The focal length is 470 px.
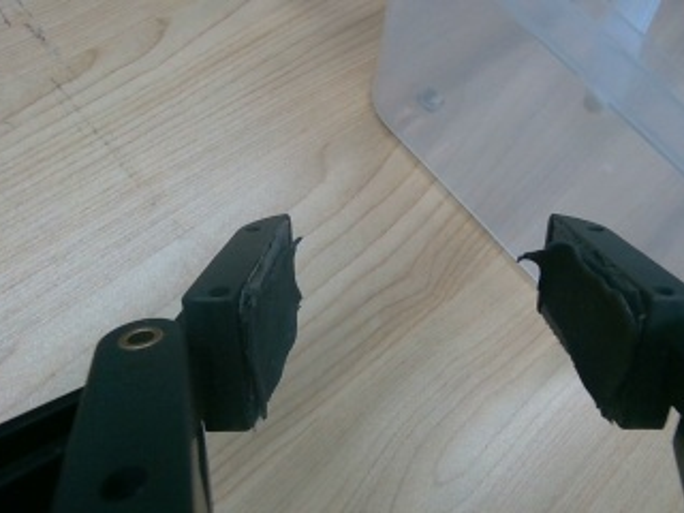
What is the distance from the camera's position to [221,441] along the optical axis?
0.160 metres

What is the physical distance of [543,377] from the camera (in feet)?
0.577

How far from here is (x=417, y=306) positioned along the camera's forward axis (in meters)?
0.182

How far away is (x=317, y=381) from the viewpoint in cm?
17.0

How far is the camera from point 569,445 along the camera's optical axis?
16.8 cm

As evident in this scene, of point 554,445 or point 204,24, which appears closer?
point 554,445

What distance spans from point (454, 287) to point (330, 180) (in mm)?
69

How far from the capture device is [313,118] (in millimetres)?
209

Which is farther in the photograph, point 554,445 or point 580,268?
point 554,445

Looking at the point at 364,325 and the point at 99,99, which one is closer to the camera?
the point at 364,325

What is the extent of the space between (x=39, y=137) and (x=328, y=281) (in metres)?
0.127

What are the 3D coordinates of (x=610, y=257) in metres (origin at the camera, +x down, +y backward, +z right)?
(0.000, -0.082, 0.050)

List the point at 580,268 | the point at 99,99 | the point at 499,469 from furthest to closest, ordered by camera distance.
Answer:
1. the point at 99,99
2. the point at 499,469
3. the point at 580,268

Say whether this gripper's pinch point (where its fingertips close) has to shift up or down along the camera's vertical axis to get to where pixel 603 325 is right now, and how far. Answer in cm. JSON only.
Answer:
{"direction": "down", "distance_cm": 1.7}

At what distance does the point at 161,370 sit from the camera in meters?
0.067

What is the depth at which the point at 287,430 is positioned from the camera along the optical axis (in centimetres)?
16.3

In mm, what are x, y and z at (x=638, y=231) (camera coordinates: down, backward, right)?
(-7, -132, 90)

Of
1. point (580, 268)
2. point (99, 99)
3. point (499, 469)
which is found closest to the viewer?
point (580, 268)

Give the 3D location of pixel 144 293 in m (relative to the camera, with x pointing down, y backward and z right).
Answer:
(0.014, -0.176, -0.071)

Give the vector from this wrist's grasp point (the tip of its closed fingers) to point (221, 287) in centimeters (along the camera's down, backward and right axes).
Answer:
(1.0, 2.7, -3.5)

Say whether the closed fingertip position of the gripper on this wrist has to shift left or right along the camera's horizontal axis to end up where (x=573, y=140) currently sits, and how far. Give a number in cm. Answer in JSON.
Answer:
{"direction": "right", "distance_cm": 5.3}

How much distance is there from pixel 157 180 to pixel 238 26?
0.087m

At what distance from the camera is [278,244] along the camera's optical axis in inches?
3.79

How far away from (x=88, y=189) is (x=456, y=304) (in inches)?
5.92

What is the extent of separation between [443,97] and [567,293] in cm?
10.1

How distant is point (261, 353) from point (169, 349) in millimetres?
16

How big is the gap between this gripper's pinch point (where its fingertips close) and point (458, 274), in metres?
0.089
